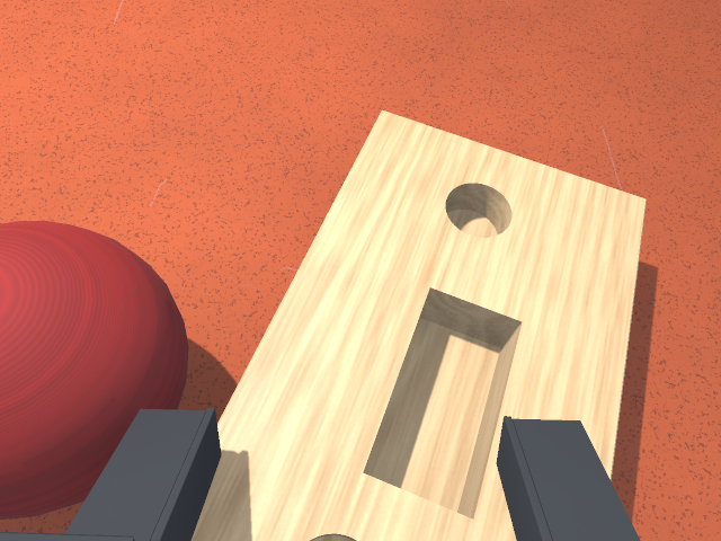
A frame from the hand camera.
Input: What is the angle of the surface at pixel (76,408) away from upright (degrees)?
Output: 40 degrees
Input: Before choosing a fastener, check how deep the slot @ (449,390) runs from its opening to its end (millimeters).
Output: 19 millimeters
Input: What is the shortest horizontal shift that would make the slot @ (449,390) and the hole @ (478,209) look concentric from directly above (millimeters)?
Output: 59 millimeters
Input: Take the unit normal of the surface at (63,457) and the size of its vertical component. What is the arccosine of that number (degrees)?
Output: 63 degrees
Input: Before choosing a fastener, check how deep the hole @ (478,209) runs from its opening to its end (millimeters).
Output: 14 millimeters
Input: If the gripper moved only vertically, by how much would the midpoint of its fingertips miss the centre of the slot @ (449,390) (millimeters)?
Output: 28 millimeters
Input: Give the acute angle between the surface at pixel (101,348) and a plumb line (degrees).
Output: 41 degrees
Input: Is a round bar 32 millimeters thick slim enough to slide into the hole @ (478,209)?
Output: nope
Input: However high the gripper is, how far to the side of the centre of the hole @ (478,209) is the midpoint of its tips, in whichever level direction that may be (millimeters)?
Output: 81 millimeters
